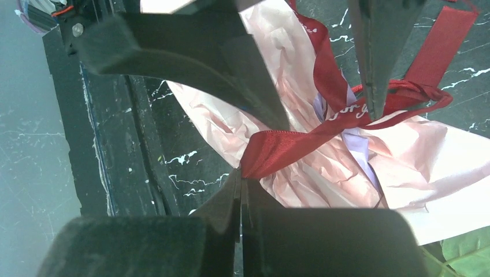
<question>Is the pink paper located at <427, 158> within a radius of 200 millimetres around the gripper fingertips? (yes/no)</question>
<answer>yes</answer>
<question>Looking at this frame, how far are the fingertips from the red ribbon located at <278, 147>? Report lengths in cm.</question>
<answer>3.6 centimetres</answer>
